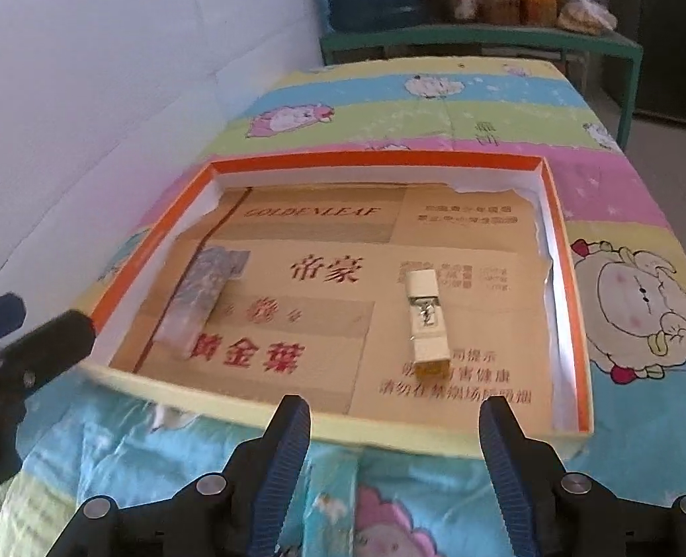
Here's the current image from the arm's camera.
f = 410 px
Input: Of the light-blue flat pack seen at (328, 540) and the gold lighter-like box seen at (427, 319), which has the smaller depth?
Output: The light-blue flat pack.
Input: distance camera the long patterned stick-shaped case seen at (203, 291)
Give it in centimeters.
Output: 25.4cm.
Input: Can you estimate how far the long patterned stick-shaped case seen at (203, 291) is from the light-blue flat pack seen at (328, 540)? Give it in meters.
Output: 0.169m.
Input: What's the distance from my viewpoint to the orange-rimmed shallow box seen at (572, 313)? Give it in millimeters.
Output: 183mm.
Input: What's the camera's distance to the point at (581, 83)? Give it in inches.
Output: 65.8in.
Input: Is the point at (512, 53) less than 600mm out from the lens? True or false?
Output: False.
